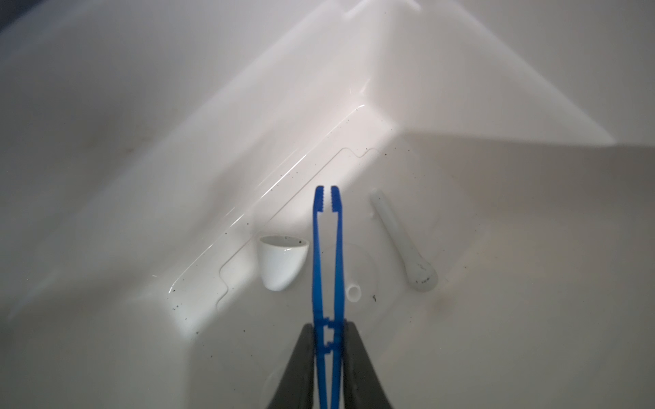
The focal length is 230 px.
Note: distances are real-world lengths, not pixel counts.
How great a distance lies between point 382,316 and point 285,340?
0.306 feet

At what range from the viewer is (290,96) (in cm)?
15.7

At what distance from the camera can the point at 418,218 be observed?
0.765ft

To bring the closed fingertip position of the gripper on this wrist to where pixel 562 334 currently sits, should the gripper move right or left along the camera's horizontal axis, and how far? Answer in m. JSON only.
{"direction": "right", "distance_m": 0.122}

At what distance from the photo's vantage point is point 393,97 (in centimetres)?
21.4

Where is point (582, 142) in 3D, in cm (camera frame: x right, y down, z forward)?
(13.7, -3.1, 12.3)

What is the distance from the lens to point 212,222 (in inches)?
8.57

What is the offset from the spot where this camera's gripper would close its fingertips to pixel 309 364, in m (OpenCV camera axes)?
(-0.005, -0.005, -0.024)

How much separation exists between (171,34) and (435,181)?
0.233 meters

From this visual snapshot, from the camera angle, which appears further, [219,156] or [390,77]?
[390,77]

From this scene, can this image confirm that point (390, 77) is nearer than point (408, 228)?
Yes

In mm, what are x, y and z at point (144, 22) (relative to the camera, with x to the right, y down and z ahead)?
(-63, -58, 79)

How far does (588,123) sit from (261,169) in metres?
0.217

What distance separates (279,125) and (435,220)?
172 mm

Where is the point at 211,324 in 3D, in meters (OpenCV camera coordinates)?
(-0.108, 0.103, 0.212)

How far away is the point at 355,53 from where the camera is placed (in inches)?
6.97

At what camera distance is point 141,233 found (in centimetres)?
15.1

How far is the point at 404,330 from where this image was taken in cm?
21.6

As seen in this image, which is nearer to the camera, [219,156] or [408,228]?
[219,156]

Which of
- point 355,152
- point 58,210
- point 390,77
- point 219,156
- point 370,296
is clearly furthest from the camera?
point 355,152

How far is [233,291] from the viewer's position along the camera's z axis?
8.55 inches

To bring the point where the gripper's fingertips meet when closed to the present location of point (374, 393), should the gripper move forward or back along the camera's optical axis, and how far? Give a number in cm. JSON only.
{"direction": "back", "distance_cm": 3.3}

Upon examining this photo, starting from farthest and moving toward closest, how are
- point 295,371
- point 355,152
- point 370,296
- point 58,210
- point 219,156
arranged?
point 355,152 > point 370,296 > point 219,156 > point 58,210 > point 295,371

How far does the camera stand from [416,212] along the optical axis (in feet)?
0.769

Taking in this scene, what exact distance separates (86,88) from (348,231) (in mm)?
193

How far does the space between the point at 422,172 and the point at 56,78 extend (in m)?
0.251

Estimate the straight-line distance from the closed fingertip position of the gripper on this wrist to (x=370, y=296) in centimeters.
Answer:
13.7
